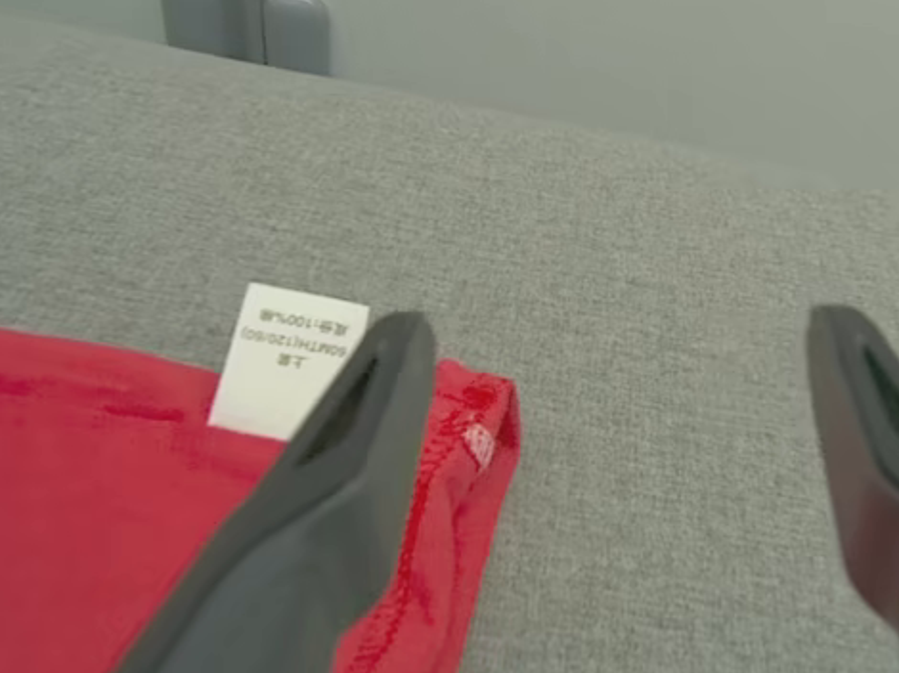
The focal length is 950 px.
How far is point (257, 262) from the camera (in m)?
0.243
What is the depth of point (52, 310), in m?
0.217
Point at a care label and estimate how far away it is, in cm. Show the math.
Position in the image: (297, 335)
Edges: (268, 436), (310, 295)
Span in pixels = √((310 − 268)² + (436 − 295)²) = 147 px
True span ≈ 3.1 cm
Depth = focal length × true span ÷ span in pixels = 950 × 3.1 ÷ 147 = 20.0 cm
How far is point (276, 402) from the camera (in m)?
0.198
